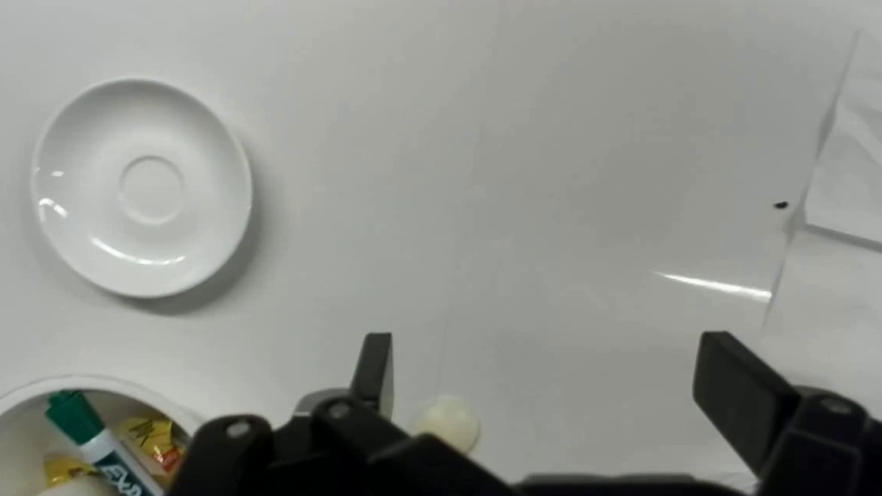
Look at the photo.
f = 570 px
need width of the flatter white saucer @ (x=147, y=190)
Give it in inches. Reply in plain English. In reality, the flatter white saucer @ (x=147, y=190) is 4.7 in wide.
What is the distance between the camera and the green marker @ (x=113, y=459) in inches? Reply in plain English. The depth of the green marker @ (x=113, y=459) is 12.4 in.
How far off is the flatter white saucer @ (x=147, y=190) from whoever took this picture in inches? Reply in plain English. The camera sees the flatter white saucer @ (x=147, y=190) at a depth of 13.2 in.
